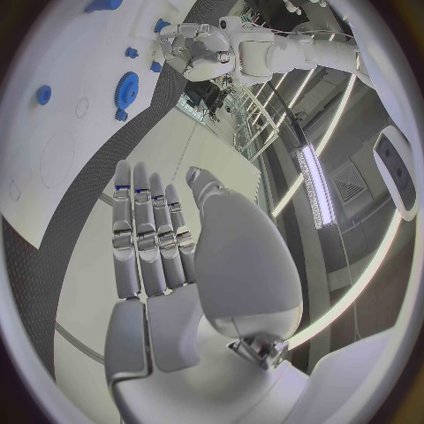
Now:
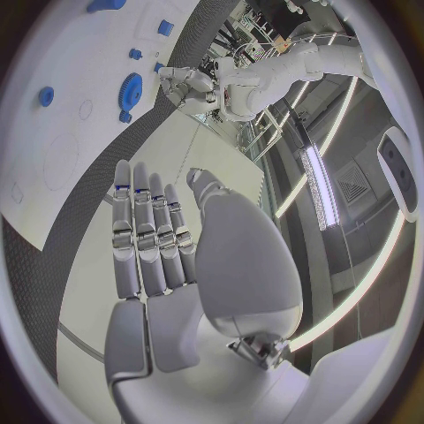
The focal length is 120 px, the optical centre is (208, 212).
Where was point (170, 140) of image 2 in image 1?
[166, 138]
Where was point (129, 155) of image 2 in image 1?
[125, 153]
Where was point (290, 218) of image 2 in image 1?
[286, 217]
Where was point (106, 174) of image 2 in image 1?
[102, 172]
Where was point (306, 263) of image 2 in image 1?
[302, 262]
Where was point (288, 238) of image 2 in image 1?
[284, 237]
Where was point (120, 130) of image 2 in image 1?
[116, 128]
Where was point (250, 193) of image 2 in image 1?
[247, 193]
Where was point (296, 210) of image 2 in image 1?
[292, 209]
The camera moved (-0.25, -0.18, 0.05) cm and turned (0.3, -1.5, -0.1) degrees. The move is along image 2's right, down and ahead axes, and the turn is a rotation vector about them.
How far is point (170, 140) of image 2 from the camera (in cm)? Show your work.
In image 1: (166, 138)
Lens distortion: too large to triangulate
Depth: about 101.4 cm
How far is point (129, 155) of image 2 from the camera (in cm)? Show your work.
In image 1: (125, 153)
Lens distortion: too large to triangulate
Depth: about 31.1 cm
